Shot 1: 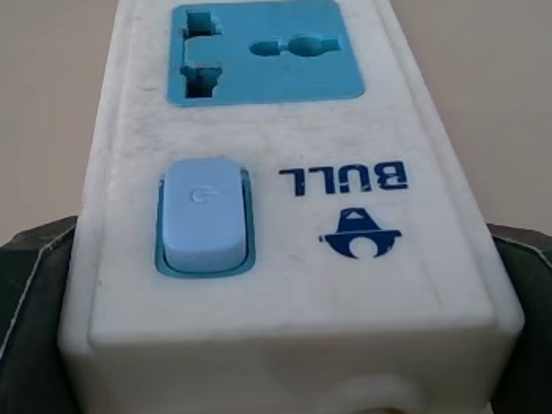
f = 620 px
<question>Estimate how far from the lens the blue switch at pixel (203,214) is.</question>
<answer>7.7 centimeters</answer>
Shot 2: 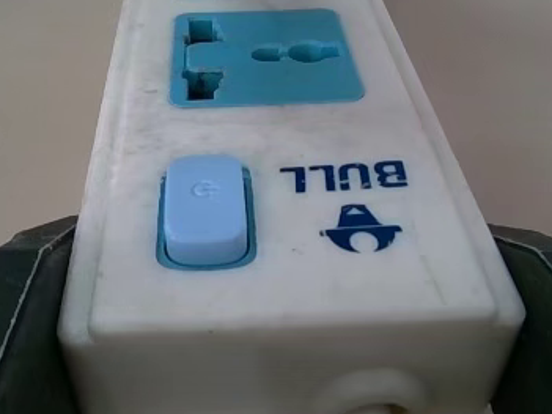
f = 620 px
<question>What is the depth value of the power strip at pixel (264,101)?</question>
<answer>9.8 centimeters</answer>
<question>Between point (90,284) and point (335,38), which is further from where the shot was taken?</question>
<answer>Point (335,38)</answer>
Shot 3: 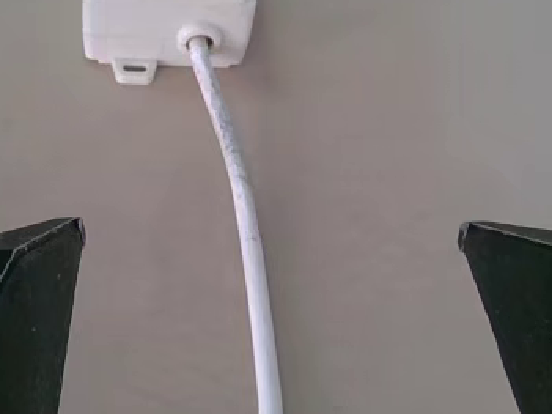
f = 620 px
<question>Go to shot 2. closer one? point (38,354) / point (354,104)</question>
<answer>Point (38,354)</answer>
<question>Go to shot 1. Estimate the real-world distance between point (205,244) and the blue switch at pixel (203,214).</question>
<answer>0.5 centimeters</answer>
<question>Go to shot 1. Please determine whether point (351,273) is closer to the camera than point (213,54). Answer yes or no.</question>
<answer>Yes</answer>
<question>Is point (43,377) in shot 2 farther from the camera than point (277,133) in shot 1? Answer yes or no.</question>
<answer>No</answer>
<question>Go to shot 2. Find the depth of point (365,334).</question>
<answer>7.2 centimeters</answer>
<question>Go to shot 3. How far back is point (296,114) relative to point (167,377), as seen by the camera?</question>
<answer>6.5 centimeters</answer>
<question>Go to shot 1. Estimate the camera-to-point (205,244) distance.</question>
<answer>7.5 centimeters</answer>
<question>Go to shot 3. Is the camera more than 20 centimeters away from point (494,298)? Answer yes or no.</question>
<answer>No</answer>
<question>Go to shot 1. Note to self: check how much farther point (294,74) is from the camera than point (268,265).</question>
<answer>2.9 centimeters</answer>
